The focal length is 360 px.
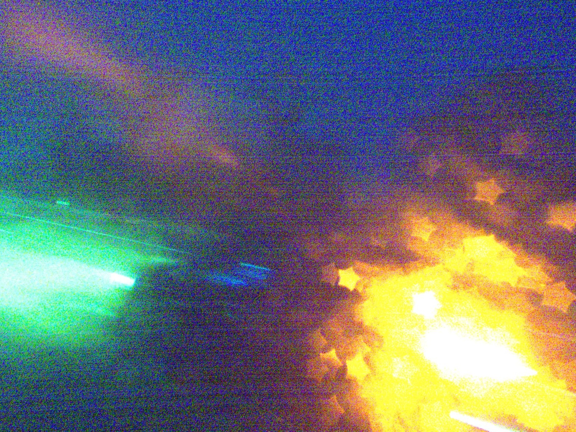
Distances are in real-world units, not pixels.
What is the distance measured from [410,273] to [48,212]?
28922 millimetres

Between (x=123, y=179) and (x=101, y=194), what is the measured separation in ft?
25.3

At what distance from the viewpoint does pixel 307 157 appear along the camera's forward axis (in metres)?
33.1

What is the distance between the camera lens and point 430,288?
2041 mm

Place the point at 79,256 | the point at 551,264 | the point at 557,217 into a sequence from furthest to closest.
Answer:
the point at 79,256 > the point at 551,264 > the point at 557,217

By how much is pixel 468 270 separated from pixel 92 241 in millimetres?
13715

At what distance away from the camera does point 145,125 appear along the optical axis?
5384 centimetres

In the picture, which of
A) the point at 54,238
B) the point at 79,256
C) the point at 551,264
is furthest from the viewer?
the point at 54,238

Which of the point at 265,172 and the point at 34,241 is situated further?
the point at 265,172

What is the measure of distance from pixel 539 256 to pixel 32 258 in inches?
378

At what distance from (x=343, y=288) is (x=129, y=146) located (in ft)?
183

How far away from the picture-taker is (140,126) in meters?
53.3

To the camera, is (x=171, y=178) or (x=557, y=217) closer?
(x=557, y=217)

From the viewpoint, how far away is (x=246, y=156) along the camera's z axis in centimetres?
3954

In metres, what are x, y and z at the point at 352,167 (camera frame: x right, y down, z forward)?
(5.95, -4.25, 32.57)

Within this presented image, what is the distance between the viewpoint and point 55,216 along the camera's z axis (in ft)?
78.0

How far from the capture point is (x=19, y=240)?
10933 mm

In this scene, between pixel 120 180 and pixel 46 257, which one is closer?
pixel 46 257

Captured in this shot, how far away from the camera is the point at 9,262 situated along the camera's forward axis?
24.6ft

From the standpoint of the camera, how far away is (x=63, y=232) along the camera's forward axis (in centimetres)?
1494

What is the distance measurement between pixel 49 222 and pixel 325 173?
2011 centimetres

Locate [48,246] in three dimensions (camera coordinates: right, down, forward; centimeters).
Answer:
(-689, 84, 1036)

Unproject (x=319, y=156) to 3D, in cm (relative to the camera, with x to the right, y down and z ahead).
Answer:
(273, -498, 3102)
